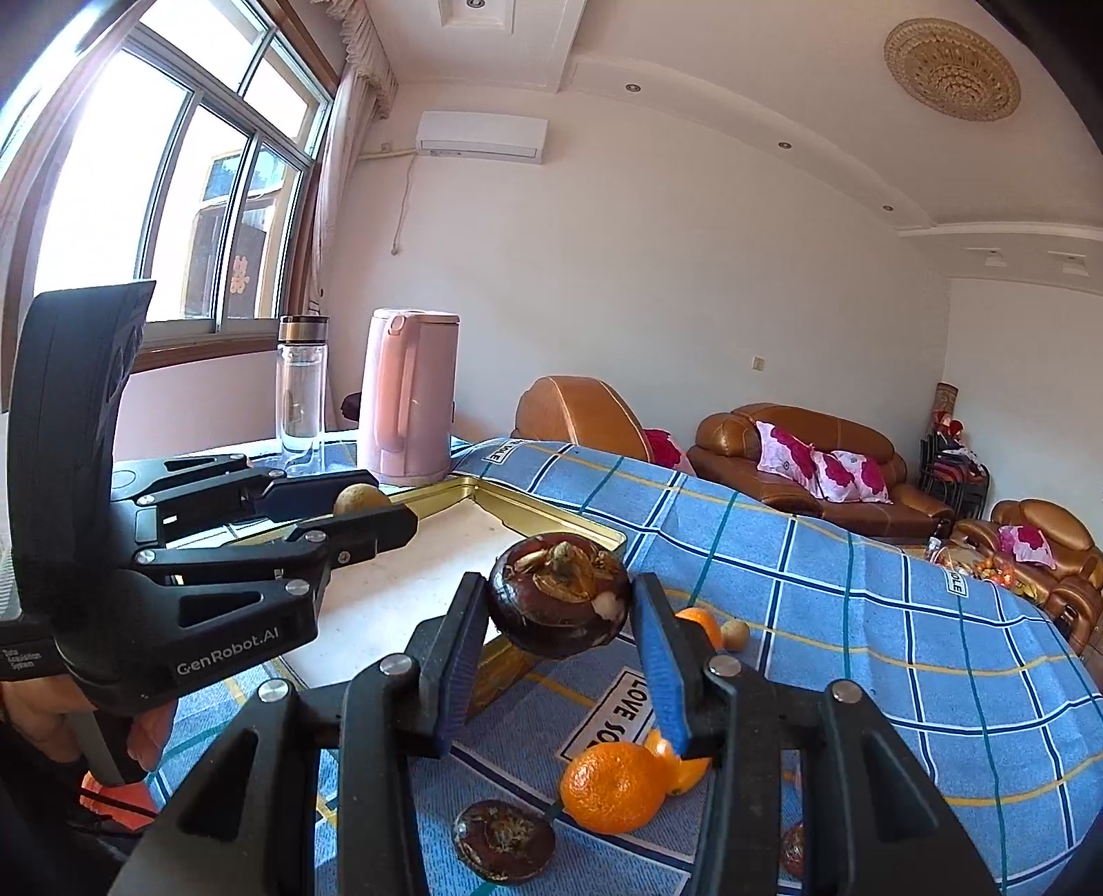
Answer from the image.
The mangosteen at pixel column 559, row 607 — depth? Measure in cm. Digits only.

10.4

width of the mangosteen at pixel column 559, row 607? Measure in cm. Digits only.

3.8

